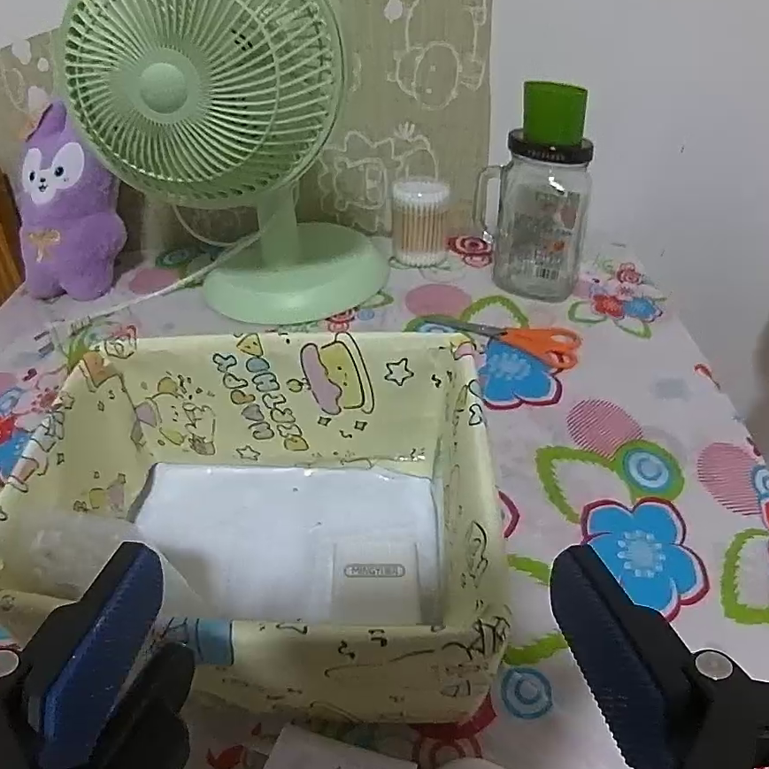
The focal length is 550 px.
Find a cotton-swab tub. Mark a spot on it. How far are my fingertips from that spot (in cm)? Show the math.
Where the fingertips would meet: at (359, 554), depth: about 12.9 cm
Cotton-swab tub: at (418, 224), depth: about 49.1 cm
Forward = object depth - fingertip depth = 49.1 - 12.9 = 36.2 cm
Right of the fingertips: about 5.8 cm
Down from the fingertips: about -20.5 cm
Distance = sqrt(forward^2 + right^2 + down^2) = sqrt(36.2^2 + 5.8^2 + (-20.5)^2) = 42.0 cm
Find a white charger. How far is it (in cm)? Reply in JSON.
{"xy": [376, 579], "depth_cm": 26.3}
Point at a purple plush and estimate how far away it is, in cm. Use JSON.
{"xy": [67, 204], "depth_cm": 46.5}
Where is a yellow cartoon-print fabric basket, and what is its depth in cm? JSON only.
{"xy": [262, 648], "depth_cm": 14.9}
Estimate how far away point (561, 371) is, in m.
0.385
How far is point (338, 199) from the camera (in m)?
0.564
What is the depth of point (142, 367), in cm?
27.4
